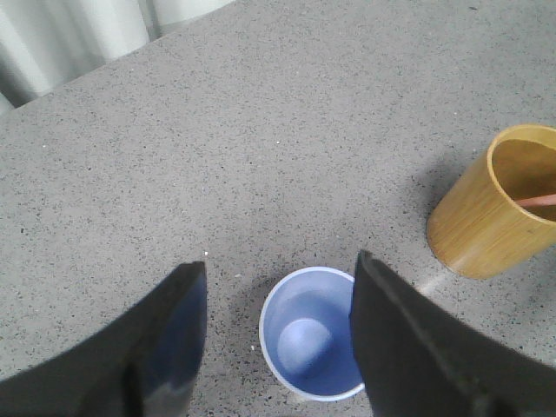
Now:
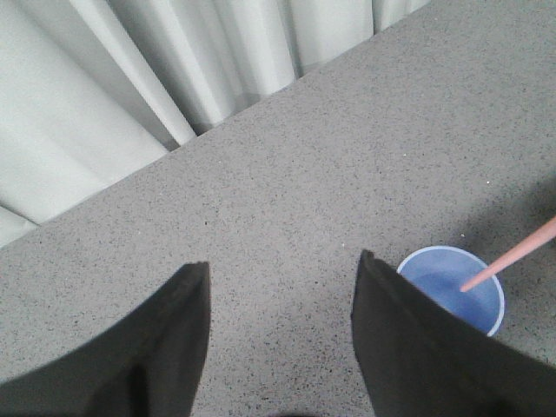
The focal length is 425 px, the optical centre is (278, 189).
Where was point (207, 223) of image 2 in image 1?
[23, 231]
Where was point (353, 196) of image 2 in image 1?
[218, 192]
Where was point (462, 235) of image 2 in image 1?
[337, 236]
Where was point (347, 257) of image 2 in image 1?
[211, 268]
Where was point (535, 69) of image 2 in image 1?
[410, 51]
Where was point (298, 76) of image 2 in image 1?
[153, 37]
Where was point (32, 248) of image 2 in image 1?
out of view
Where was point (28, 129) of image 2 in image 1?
out of view
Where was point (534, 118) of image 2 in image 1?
[409, 105]
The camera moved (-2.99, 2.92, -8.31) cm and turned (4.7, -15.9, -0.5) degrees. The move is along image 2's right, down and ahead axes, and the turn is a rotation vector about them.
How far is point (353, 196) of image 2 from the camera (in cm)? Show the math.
Match in image 1: (218, 192)
Lens distortion: small
Without the rotation = (218, 192) rotated by (-4.7, 15.9, 0.5) degrees = (337, 227)
Parallax in y = 227 - 196 = 31 px
Pixels from centre = 227 - 189 = 38 px
Depth = (focal length × move down - pixels from centre × move ahead) / parallax = (425 × 2.92 - 38 × (-8.31)) / 31 = (1241 - (-315.78)) / 31 = 1556.78 / 31 = 50.2 cm
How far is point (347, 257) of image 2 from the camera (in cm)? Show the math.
Match in image 1: (211, 268)
Lens distortion: small
Without the rotation = (211, 268) rotated by (-4.7, 15.9, 0.5) degrees = (329, 304)
Parallax in y = 304 - 257 = 47 px
Pixels from centre = 304 - 189 = 115 px
Depth = (focal length × move down - pixels from centre × move ahead) / parallax = (425 × 2.92 - 115 × (-8.31)) / 47 = (1241 - (-955.65)) / 47 = 2196.65 / 47 = 46.7 cm
